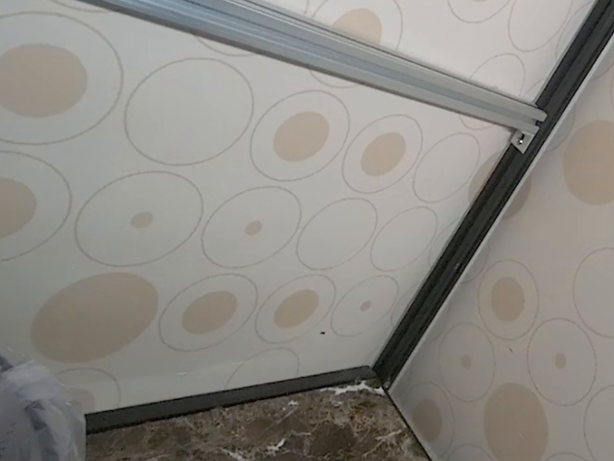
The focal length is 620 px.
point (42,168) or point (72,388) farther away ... point (72,388)
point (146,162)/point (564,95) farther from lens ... point (564,95)
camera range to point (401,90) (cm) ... 62.3
